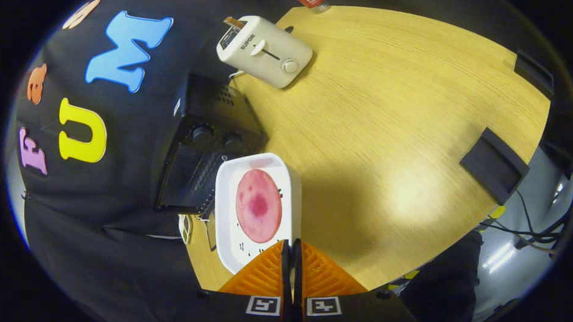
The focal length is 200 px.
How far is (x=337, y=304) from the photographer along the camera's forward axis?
5.7 cm

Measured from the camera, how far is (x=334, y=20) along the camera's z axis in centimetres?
38.8

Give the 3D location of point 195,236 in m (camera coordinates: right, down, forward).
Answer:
(-0.331, 0.309, 0.593)

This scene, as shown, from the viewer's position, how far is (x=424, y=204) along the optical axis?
17.1cm

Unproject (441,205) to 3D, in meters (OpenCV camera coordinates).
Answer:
(0.166, 0.055, 0.155)

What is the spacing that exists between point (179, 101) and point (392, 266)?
48.4 cm

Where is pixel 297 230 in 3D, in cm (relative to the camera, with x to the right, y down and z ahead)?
(0.8, 6.3, 14.5)

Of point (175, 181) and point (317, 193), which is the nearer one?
point (317, 193)

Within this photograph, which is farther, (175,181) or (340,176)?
(175,181)

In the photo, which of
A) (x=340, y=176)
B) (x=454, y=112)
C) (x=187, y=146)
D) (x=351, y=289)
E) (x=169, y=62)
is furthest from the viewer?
(x=169, y=62)

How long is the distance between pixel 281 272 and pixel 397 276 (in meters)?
0.165

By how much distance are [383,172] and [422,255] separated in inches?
5.05

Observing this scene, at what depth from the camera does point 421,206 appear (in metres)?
0.173

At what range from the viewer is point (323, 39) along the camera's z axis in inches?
15.58

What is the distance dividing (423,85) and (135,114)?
2.893 ft

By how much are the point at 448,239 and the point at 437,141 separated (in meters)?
0.132

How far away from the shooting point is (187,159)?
359 mm

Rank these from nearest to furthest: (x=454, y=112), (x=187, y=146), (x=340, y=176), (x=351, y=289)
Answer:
(x=351, y=289), (x=454, y=112), (x=340, y=176), (x=187, y=146)

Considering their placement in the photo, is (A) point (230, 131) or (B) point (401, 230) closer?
(B) point (401, 230)

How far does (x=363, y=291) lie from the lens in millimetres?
70

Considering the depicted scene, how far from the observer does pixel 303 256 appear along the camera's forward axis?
116mm

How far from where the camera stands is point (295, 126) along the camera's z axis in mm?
375

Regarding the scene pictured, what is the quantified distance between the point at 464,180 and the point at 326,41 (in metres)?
0.449
